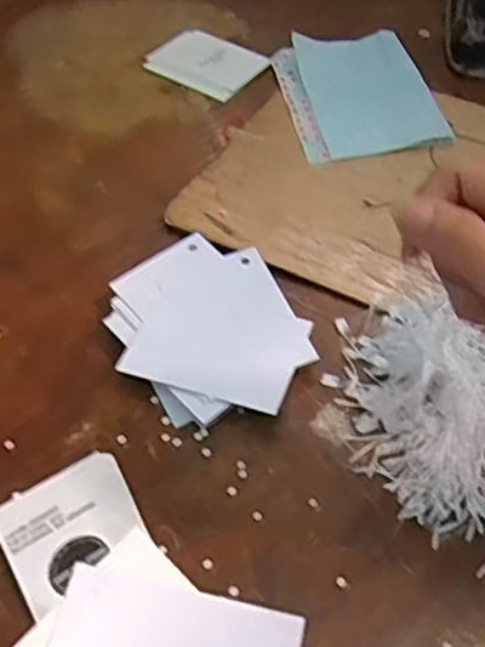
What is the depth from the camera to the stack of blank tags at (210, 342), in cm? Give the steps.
Edges: (155, 254), (277, 415)
Actual span across the view ≈ 12.7 cm
Span in pixels = √((277 - 155)² + (415 - 254)²) = 202 px
Focal length ≈ 700 px
Depth = focal length × actual span / span in pixels = 700 × 12.7 / 202 = 44.0 cm
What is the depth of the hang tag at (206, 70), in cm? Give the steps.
Edges: (143, 67), (270, 61)
Actual span across the view ≈ 11.6 cm
Span in pixels = √((270 - 143)² + (67 - 61)²) = 127 px
Depth = focal length × actual span / span in pixels = 700 × 11.6 / 127 = 63.9 cm
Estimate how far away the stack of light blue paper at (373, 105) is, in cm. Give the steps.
Edges: (272, 57), (453, 138)
Actual span across the view ≈ 17.4 cm
Span in pixels = √((453 - 272)² + (138 - 57)²) = 198 px
Depth = focal length × actual span / span in pixels = 700 × 17.4 / 198 = 61.5 cm
